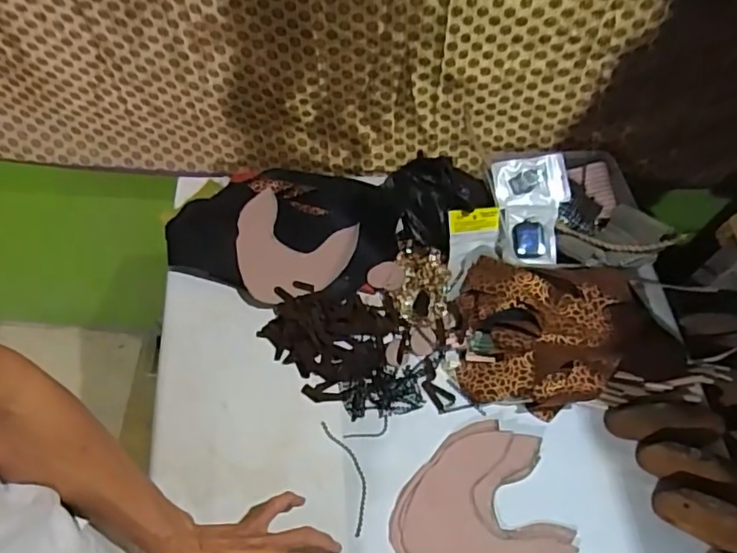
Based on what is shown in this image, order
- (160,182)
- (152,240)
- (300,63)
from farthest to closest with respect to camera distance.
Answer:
1. (152,240)
2. (160,182)
3. (300,63)

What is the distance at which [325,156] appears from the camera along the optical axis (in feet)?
3.17

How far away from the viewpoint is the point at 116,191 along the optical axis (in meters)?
1.05

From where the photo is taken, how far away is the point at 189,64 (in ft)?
2.69

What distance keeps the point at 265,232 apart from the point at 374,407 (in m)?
0.28

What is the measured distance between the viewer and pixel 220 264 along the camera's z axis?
75.6 centimetres

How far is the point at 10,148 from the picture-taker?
905 millimetres

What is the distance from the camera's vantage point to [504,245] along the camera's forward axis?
2.690ft

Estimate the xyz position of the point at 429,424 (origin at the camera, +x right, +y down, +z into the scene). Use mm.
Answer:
(70, 181, 700)

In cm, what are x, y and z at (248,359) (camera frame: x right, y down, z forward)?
(-15.7, 10.7, 71.2)

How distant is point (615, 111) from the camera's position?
921 mm

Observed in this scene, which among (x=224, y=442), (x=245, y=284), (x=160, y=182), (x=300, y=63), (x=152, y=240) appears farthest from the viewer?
(x=152, y=240)

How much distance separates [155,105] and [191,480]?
58.8 centimetres

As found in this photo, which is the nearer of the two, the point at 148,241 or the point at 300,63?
the point at 300,63

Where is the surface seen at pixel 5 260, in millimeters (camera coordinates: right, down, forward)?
(-870, -38, 1265)

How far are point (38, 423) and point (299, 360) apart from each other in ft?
1.24

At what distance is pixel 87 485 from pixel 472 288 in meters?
0.51

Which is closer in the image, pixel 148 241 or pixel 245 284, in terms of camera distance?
pixel 245 284

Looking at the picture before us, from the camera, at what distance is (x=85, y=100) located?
864 millimetres

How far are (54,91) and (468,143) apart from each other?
2.187 ft

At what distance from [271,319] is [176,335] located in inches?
4.94

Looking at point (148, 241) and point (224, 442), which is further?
point (148, 241)

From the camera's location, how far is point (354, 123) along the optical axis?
3.017 ft
